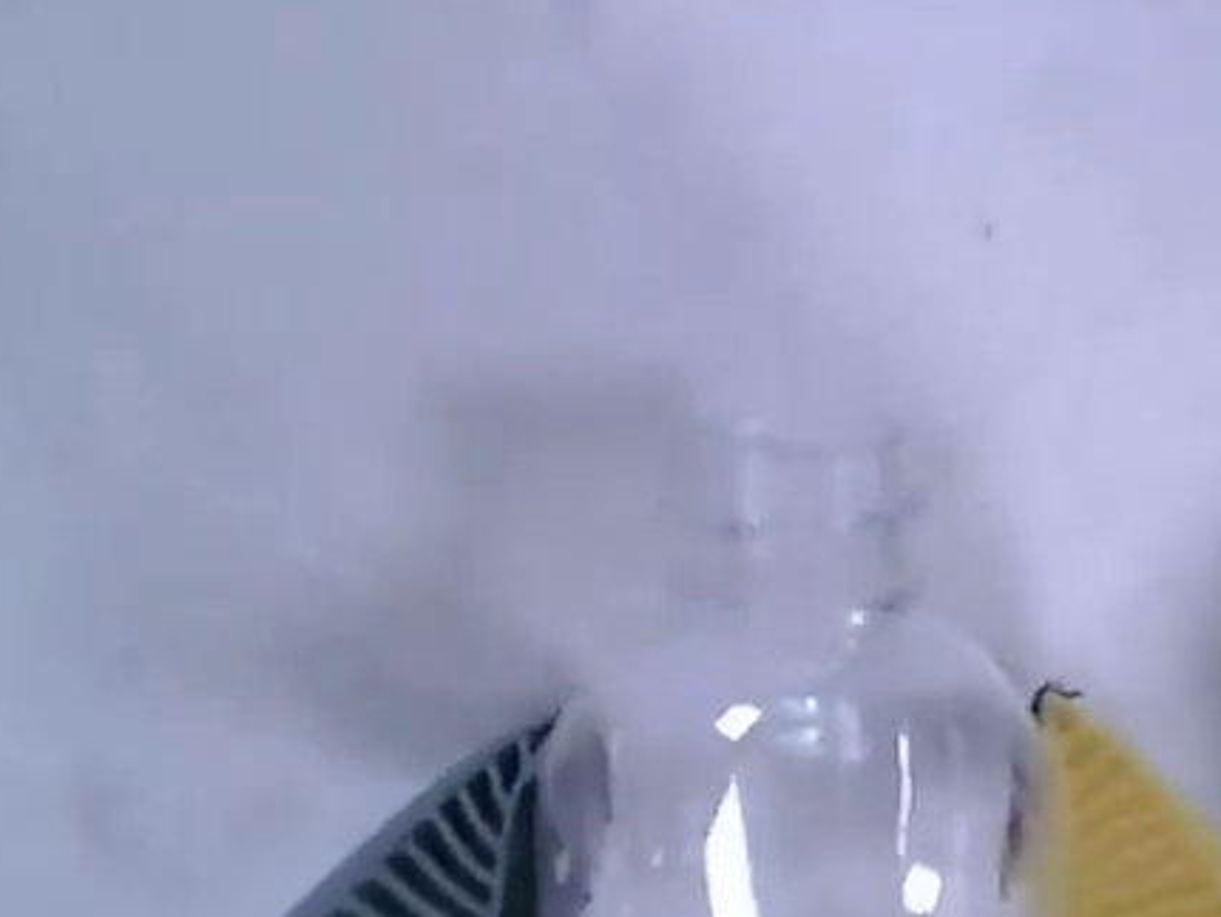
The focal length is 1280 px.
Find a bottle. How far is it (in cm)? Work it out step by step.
Location: (782, 784)
Edge pixels: (540, 807), (1026, 807)
Size in the image = 1026 − 540 = 486 px
Real size ≈ 4.4 cm
Distance from the camera = focal length × real size / size in the image = 1280 × 4.4 / 486 = 11.6 cm
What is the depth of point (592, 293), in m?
0.111
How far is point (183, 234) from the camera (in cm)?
10.6
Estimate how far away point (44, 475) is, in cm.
11.0
